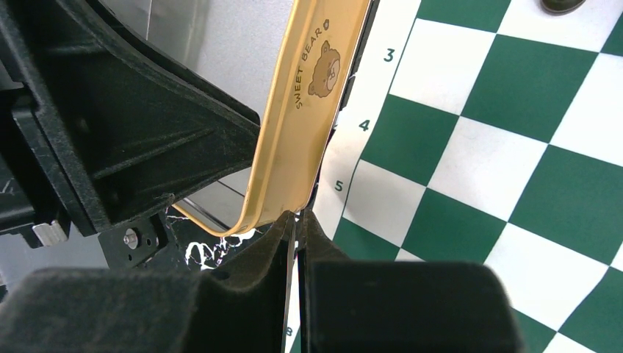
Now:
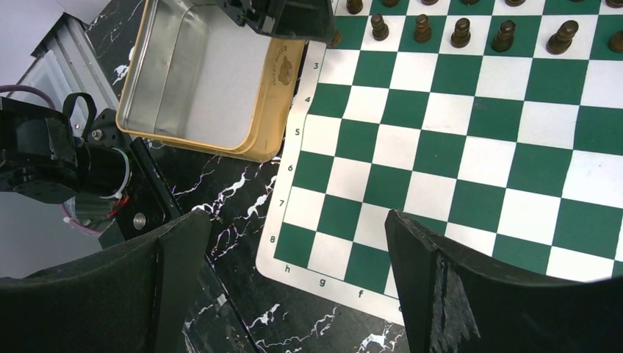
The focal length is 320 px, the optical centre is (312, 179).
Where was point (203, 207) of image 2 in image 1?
[201, 246]
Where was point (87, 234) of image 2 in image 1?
hidden
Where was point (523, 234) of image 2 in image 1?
out of view
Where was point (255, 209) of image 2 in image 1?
hidden
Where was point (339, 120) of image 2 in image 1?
[420, 182]
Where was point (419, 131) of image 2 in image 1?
[601, 260]
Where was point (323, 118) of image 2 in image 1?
[390, 170]
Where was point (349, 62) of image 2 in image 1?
[463, 60]
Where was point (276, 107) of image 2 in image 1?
[301, 145]
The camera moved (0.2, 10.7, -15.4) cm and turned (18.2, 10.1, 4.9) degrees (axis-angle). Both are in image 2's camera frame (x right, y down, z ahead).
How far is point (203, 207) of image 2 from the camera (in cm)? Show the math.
In image 1: (201, 246)
Lens distortion: small
Corrected for the turn = (201, 246) rotated by (-18.2, -10.1, -4.9) degrees = (123, 391)
Shift in y = 391 - 207 = 184 px
Pixels from centre = 391 - 179 = 212 px
Depth = (focal length * move down - pixels from centre * move ahead) / shift = (320 * 10.7 - 212 * (-15.4)) / 184 = (3424 - (-3264.8)) / 184 = 6688.8 / 184 = 36.4 cm
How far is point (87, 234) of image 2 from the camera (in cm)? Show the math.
In image 1: hidden, so can't triangulate
Depth by eye ~ 42.5 cm
